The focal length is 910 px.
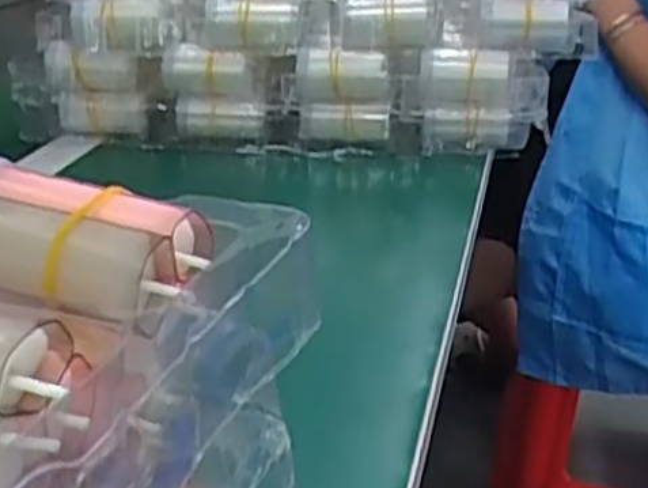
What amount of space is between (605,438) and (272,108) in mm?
1135

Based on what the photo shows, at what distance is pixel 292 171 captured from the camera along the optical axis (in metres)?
0.650

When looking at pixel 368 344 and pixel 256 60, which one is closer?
pixel 368 344

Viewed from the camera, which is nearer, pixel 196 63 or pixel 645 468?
pixel 196 63

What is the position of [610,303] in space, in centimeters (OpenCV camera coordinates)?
(33.7, 7.0, 106.9)

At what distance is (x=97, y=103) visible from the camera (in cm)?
69.1

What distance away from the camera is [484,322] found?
5.052 ft

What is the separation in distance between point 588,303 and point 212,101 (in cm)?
59.2

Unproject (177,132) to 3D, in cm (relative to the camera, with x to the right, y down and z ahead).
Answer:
(-11.3, -8.5, 69.4)

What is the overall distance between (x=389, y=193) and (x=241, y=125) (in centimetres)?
13.1

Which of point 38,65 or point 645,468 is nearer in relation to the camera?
point 38,65

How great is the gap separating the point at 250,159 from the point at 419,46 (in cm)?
14.8

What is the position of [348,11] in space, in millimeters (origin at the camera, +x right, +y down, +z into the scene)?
(17, -164, 640)

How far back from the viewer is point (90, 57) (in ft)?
2.187

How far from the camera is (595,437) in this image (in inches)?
62.24

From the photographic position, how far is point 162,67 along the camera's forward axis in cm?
66.4

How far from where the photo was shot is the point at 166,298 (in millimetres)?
204

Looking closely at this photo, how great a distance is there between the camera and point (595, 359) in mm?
1100

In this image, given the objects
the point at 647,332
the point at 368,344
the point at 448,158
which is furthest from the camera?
the point at 647,332

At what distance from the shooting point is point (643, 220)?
3.362 feet

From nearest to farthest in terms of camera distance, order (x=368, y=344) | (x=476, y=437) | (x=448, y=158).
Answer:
(x=368, y=344) → (x=448, y=158) → (x=476, y=437)

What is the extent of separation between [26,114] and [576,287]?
2.205 ft

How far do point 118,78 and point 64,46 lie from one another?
1.76 inches
